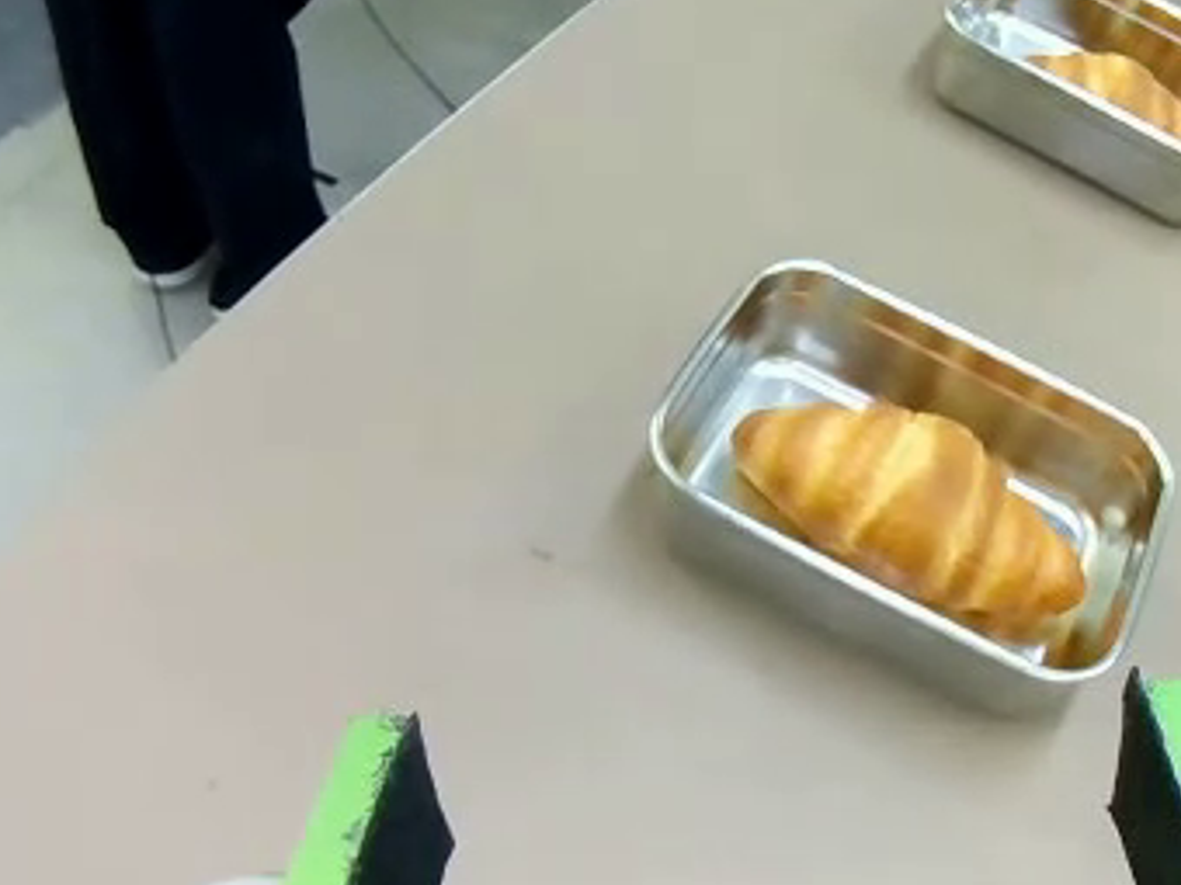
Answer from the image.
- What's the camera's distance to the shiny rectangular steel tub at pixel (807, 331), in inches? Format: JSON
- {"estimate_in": 19.9}
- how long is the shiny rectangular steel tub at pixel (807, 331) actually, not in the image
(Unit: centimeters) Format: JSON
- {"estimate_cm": 18.9}
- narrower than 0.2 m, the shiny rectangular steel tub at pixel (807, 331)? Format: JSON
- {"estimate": true}
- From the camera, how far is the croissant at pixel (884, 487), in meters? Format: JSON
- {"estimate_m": 0.457}
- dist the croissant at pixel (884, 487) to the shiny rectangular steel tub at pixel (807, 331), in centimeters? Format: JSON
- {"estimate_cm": 8.0}
